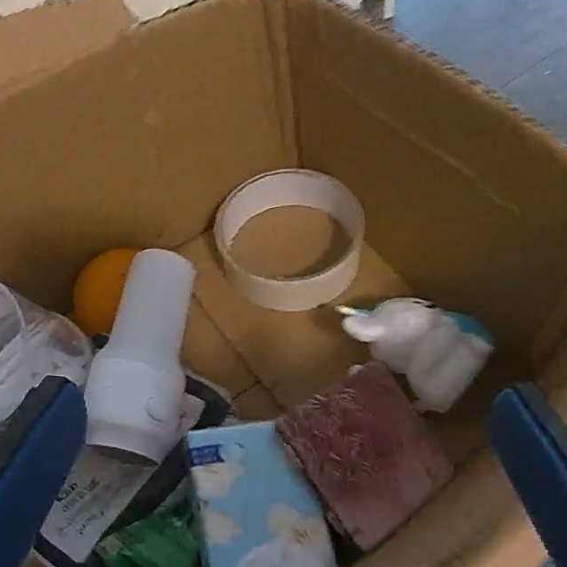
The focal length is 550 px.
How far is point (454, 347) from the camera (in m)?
0.24
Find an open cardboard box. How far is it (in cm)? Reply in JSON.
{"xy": [427, 130], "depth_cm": 23.2}
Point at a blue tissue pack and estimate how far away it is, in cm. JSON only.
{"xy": [261, 507], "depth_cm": 20.2}
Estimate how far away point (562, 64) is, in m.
1.26
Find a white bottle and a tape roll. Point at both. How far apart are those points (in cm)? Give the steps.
White bottle: at (144, 356), depth: about 22.3 cm
Tape roll: at (291, 288), depth: about 29.0 cm
Gap across the image: about 6.6 cm
Depth gap = 29.0 - 22.3 = 6.7 cm
Straight-line distance = sqrt(gap across the image^2 + depth gap^2) = sqrt(6.6^2 + 6.7^2) = 9.4 cm
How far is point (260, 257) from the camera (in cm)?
33.0
